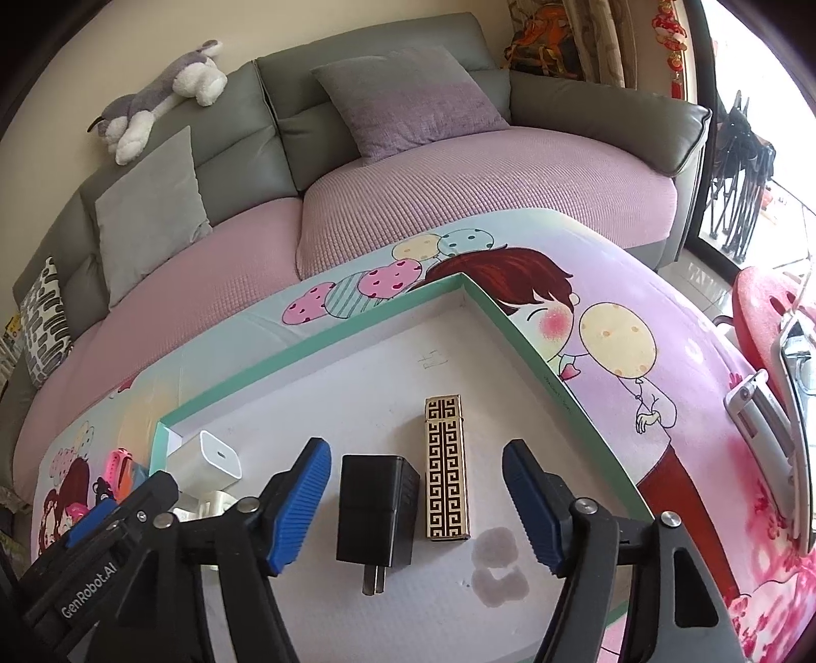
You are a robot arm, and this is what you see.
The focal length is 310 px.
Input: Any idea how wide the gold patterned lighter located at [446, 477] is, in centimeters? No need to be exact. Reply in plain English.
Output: To fit around the gold patterned lighter located at [446, 477], the fingers should spread 2 centimeters.
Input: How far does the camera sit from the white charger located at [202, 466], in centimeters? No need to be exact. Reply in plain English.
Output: The white charger located at [202, 466] is at a depth of 16 centimeters.
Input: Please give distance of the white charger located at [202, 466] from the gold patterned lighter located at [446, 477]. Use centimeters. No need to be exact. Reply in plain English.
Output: The segment joining the white charger located at [202, 466] and the gold patterned lighter located at [446, 477] has a length of 15 centimeters.
